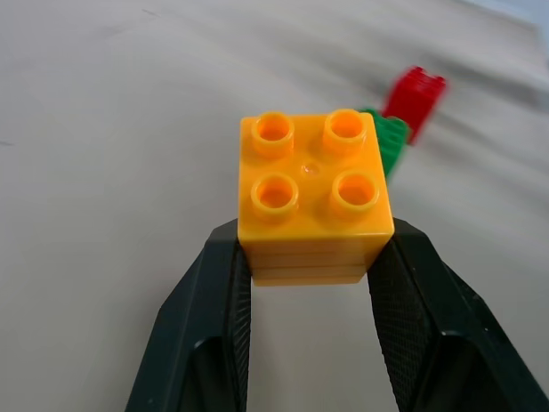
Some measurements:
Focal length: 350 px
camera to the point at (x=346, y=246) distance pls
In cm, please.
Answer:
7.8 cm
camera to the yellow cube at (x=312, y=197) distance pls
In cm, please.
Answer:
7.9 cm
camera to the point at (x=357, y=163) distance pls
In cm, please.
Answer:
8.3 cm
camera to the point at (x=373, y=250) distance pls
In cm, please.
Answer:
8.0 cm
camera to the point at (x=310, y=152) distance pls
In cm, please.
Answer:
8.5 cm
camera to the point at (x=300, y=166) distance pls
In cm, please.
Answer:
8.3 cm
